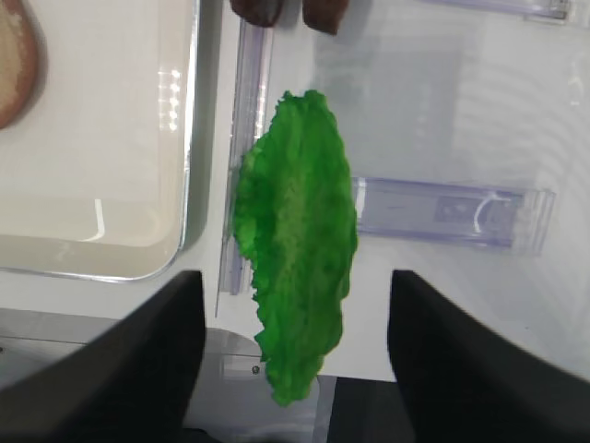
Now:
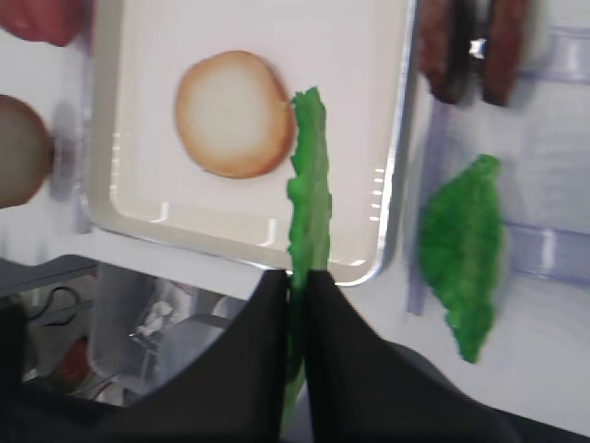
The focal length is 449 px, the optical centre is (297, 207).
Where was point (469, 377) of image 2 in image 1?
hidden
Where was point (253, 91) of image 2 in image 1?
out of view
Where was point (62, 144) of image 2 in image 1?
out of view
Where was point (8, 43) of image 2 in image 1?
out of view
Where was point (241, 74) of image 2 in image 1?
out of view
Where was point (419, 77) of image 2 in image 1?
out of view
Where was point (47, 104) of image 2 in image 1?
out of view
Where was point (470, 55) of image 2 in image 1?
out of view
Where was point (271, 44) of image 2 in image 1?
out of view
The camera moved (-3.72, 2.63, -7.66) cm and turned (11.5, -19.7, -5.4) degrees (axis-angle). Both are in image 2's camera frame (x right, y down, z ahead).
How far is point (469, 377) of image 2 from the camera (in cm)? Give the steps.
Same point in image 1: hidden, so can't triangulate
Depth by eye: about 32.0 cm
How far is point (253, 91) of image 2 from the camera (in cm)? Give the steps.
Same point in image 1: out of view, so can't triangulate
Depth by eye: about 33.4 cm
